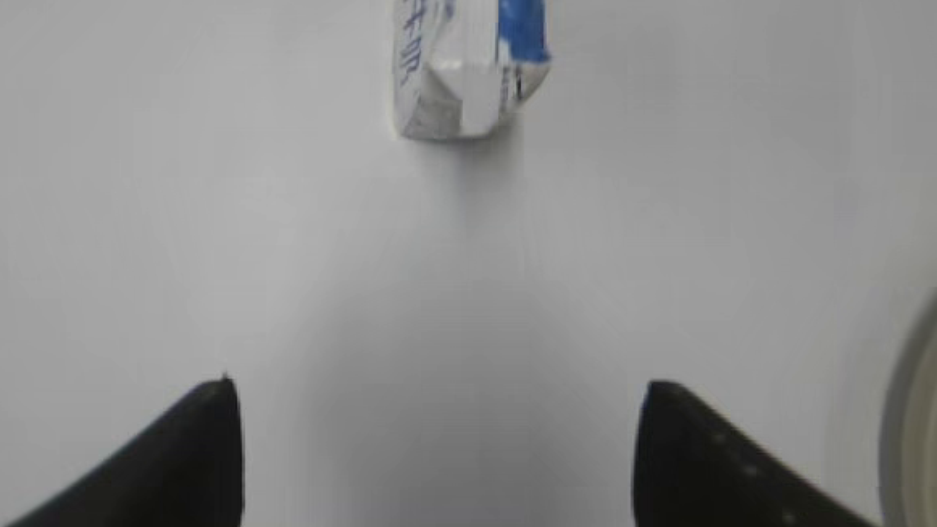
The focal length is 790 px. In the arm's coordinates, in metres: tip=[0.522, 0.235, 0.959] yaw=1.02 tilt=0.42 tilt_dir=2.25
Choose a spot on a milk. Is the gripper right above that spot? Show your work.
Milk: at (470, 29)
Where the gripper would land: (363, 336)
Error right in the picture ≈ 0.021 m
Error up in the picture ≈ 0.089 m
Picture right, in the arm's axes = (cos(yaw), sin(yaw)) = (cos(1.02), sin(1.02)) = (0.523, 0.852)
Picture up, in the arm's axes = (-sin(yaw), cos(yaw)) = (-0.852, 0.523)
Move = error right * picture right + error up * picture up = 0.021 * (0.523, 0.852) + 0.089 * (-0.852, 0.523) = (-0.065, 0.064) m
New position = tip + move = (0.522, 0.235) + (-0.065, 0.064) = (0.457, 0.299) m
Length of the move = sqrt((-0.065)^2 + 0.064^2) = 0.091 m
Lined up (within 0.02 m)? 0.091 >= 0.02, so no
